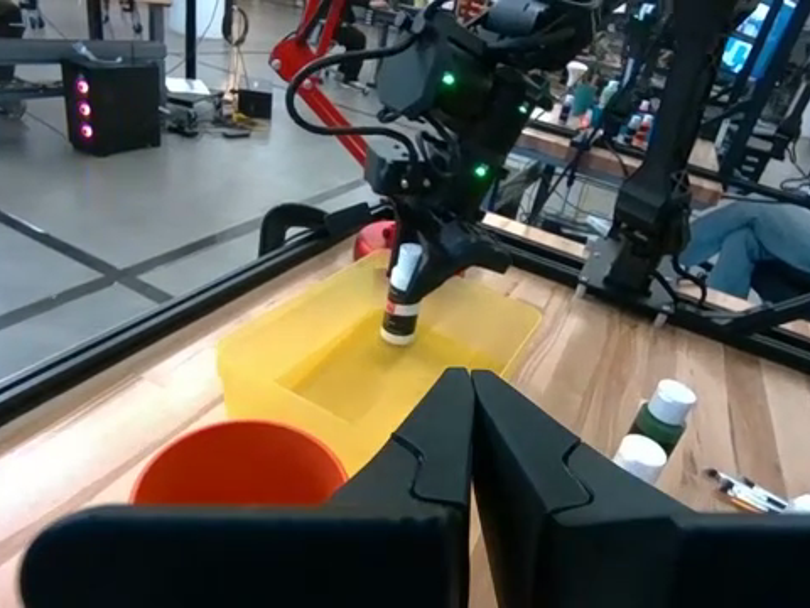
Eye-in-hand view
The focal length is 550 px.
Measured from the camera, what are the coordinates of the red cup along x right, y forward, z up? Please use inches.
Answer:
[-3.4, 10.4, -3.3]
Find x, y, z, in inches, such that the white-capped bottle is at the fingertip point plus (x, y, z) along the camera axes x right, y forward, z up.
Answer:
[-0.8, 16.2, 0.9]
